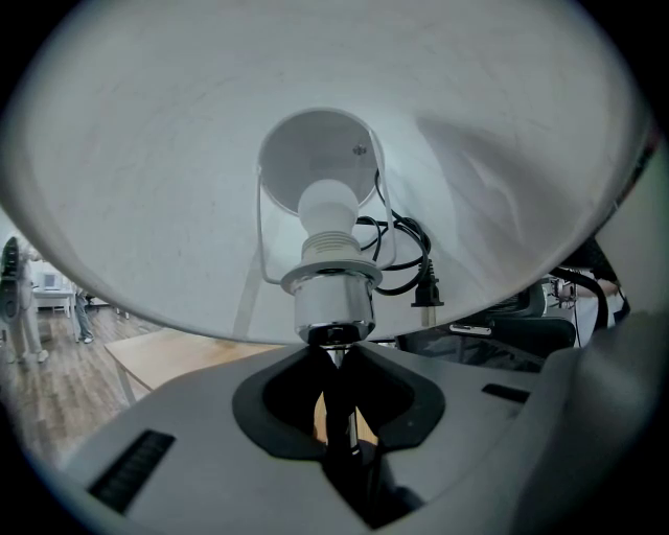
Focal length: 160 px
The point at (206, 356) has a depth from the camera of 54.4 cm.
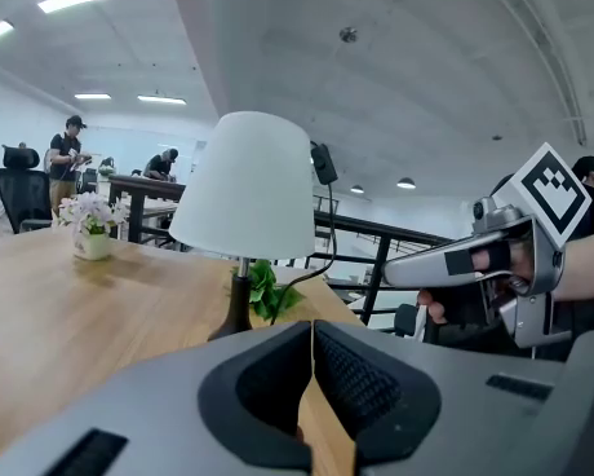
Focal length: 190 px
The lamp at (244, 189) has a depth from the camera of 21.5 cm.
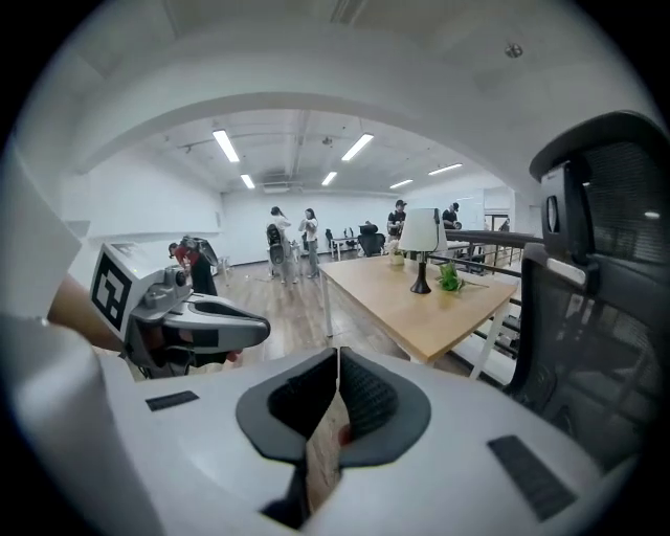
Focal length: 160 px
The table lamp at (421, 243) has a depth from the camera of 58.5 cm.
